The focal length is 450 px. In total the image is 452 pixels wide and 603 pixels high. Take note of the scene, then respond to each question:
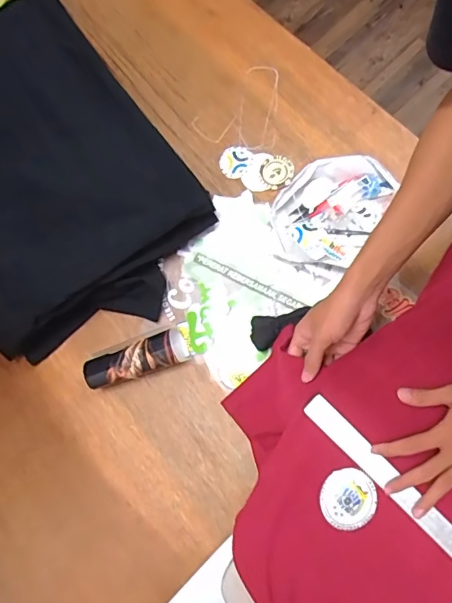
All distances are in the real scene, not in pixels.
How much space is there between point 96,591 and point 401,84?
5.428 ft

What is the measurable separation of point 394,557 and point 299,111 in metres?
0.65

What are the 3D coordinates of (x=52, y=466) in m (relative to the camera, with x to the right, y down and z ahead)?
(-0.235, 0.232, 0.708)

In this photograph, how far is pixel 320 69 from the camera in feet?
2.45

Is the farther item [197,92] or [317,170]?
[197,92]

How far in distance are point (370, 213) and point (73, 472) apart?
569mm

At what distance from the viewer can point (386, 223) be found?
0.47 meters

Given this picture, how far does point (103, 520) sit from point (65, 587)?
9.4 cm

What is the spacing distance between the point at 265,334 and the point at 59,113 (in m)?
0.44

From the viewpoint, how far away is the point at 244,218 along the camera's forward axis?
702 mm

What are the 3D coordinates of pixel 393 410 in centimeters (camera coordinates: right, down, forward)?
(19.6, 12.5, 50.2)

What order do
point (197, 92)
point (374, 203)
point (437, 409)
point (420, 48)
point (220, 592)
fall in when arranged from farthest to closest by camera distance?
point (420, 48) → point (197, 92) → point (374, 203) → point (220, 592) → point (437, 409)

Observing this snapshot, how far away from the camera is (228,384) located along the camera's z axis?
66.6 centimetres

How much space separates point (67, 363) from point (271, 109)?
50.6 cm

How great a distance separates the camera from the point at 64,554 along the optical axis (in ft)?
2.26

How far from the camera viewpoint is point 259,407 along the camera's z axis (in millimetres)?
635

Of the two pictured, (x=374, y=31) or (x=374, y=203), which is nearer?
(x=374, y=203)

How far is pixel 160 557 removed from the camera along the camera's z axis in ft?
2.13

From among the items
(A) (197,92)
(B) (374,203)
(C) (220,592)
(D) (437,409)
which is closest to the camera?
(D) (437,409)

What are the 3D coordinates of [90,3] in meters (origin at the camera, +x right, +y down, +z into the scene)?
(-0.237, -0.545, 0.865)

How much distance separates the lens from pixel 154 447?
2.222 feet

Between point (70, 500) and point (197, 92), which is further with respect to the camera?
point (197, 92)

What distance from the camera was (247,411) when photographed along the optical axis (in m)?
0.64
